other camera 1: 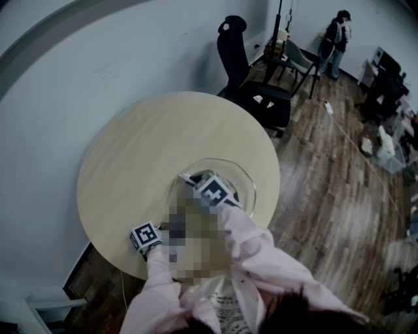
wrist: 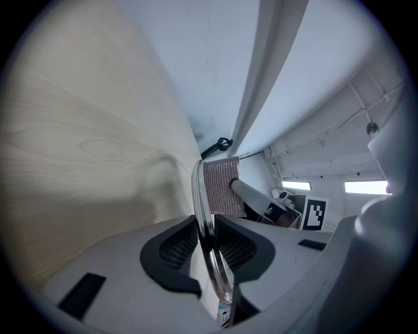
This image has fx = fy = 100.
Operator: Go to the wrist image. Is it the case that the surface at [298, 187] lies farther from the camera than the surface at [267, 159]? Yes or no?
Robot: no
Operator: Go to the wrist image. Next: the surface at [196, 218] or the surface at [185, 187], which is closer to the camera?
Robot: the surface at [196, 218]
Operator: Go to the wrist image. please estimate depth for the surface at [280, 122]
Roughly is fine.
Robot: approximately 1.4 m
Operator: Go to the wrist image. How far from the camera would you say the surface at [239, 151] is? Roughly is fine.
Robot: approximately 2.7 m
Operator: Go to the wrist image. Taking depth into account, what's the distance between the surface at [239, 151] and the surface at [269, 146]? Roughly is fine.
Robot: approximately 1.7 m
